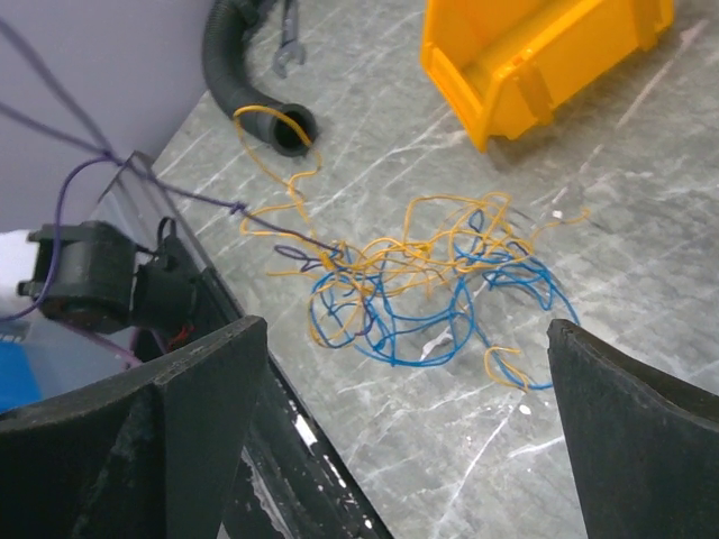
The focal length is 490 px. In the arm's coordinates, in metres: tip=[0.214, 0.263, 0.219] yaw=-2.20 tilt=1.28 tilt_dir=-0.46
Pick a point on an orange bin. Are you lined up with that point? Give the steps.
Orange bin: pixel (549, 53)
Going straight down, the gripper lands at: (570, 395)
Error right in the picture ≈ 0.026 m (as if seen from straight overhead; perspective puts the point's pixel left of the landing spot)
Error up in the picture ≈ 0.216 m
Picture right, in the arm's axes = (cos(yaw), sin(yaw)) = (cos(-2.20), sin(-2.20)) = (-0.589, -0.808)
Picture up, in the arm's axes = (-sin(yaw), cos(yaw)) = (0.808, -0.589)
Move = error right · picture right + error up · picture up = 0.026 · (-0.589, -0.808) + 0.216 · (0.808, -0.589) = (0.159, -0.148) m
New position = tip + move = (0.214, 0.263) + (0.159, -0.148) = (0.373, 0.115) m
Distance to move = √(0.159² + (-0.148)²) = 0.217 m
Lined up (within 0.02 m)? 0.217 ≥ 0.02, so no
